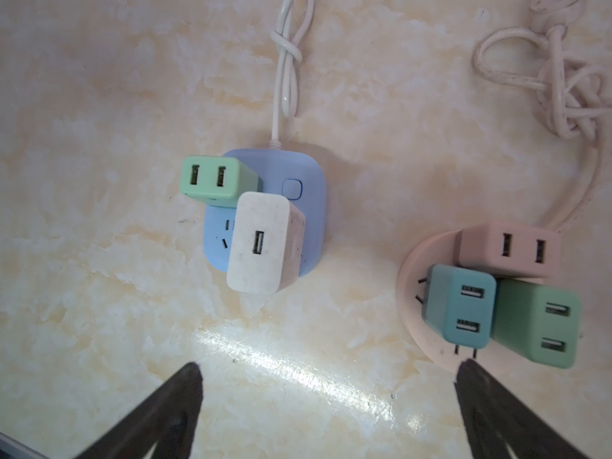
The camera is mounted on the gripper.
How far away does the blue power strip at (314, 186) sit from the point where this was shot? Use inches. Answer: 8 inches.
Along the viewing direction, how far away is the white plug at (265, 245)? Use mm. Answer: 151 millimeters.
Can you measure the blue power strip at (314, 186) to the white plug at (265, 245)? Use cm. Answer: 7 centimeters.
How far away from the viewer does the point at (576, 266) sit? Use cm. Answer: 19 centimeters.
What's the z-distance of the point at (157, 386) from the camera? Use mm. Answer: 247 millimeters.
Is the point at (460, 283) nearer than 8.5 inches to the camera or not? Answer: Yes.
